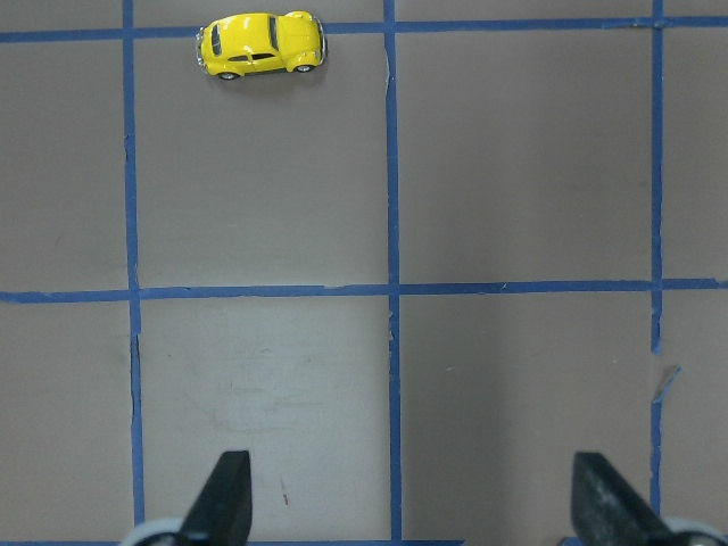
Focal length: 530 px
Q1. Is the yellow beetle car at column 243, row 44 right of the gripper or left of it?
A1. Left

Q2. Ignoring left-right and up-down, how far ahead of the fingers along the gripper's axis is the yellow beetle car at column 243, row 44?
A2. 12.3in

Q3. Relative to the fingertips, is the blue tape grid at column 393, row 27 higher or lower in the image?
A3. Higher

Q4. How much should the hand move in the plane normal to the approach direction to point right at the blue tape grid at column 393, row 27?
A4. 0.3in right, 9.7in up

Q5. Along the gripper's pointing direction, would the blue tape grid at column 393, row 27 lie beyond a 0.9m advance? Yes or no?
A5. No

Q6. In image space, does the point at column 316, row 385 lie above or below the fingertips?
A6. Above

